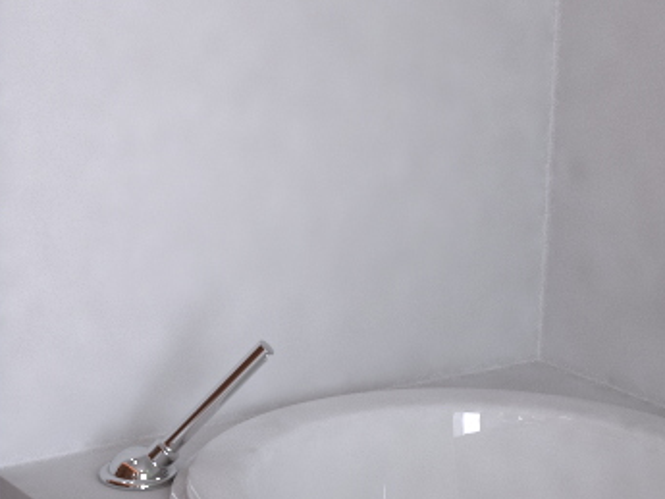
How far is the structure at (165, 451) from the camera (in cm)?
239.1
